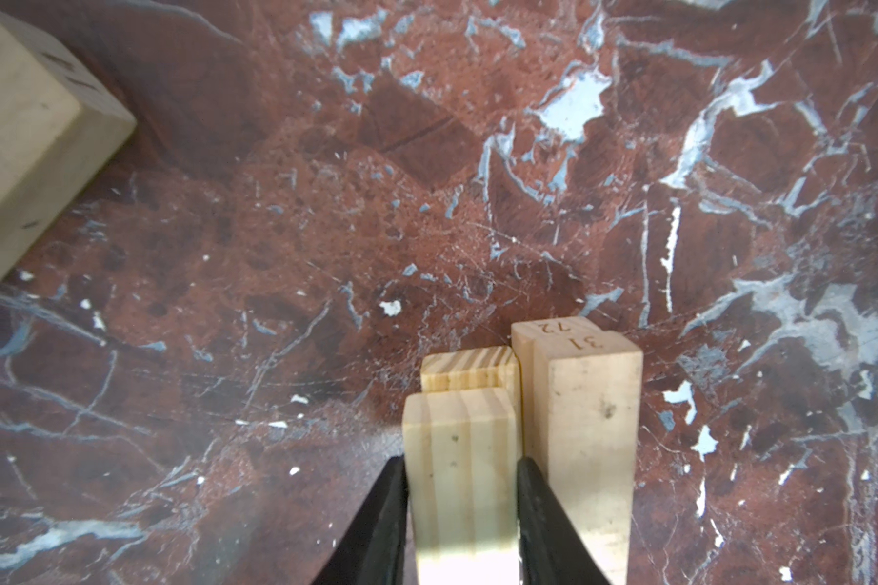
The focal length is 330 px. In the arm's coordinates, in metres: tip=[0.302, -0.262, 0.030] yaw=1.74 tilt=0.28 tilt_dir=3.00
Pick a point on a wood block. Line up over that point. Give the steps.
Wood block: pixel (464, 481)
Spot straight below the gripper: (463, 481)
Offset right in the image: about -0.001 m
Offset up in the image: about 0.008 m
Image right, in the arm's axes = (cos(yaw), sin(yaw)) = (cos(1.74), sin(1.74)) = (-0.168, 0.986)
Image up, in the arm's axes = (-sin(yaw), cos(yaw)) = (-0.986, -0.168)
Move = offset right * image right + offset up * image up = -0.001 * (-0.168, 0.986) + 0.008 * (-0.986, -0.168) = (-0.008, -0.002) m
Goal = tip + move = (0.302, -0.262) + (-0.008, -0.002) = (0.294, -0.264) m
Length of the move = sqrt((-0.008)^2 + (-0.002)^2) = 0.008 m
Lined up already (within 0.02 m)? 0.008 < 0.02, so yes
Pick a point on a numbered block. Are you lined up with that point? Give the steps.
Numbered block: pixel (583, 430)
Spot straight below the gripper: (463, 481)
Offset right in the image: about 0.030 m
Offset up in the image: about 0.018 m
Image right, in the arm's axes = (cos(yaw), sin(yaw)) = (cos(1.74), sin(1.74)) = (-0.168, 0.986)
Image up, in the arm's axes = (-sin(yaw), cos(yaw)) = (-0.986, -0.168)
Move = offset right * image right + offset up * image up = 0.030 * (-0.168, 0.986) + 0.018 * (-0.986, -0.168) = (-0.023, 0.027) m
Goal = tip + move = (0.302, -0.262) + (-0.023, 0.027) = (0.279, -0.235) m
Length of the move = sqrt((-0.023)^2 + 0.027^2) = 0.035 m
Lined up (within 0.02 m)? 0.035 >= 0.02, so no
